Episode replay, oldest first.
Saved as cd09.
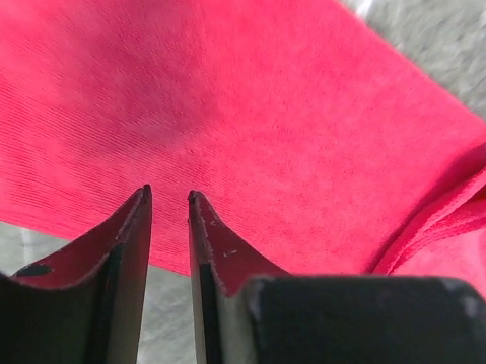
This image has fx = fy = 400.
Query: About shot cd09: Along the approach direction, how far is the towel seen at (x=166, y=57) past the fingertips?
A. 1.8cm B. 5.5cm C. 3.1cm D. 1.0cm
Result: B. 5.5cm
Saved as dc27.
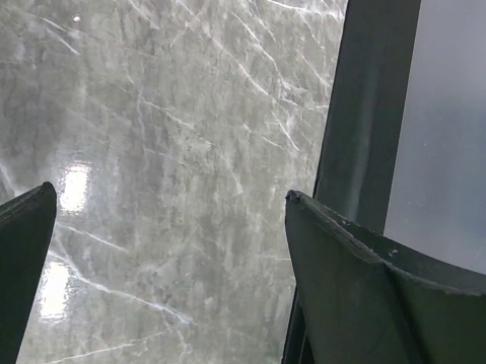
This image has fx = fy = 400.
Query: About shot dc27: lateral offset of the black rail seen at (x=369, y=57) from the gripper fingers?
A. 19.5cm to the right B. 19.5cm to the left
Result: A. 19.5cm to the right
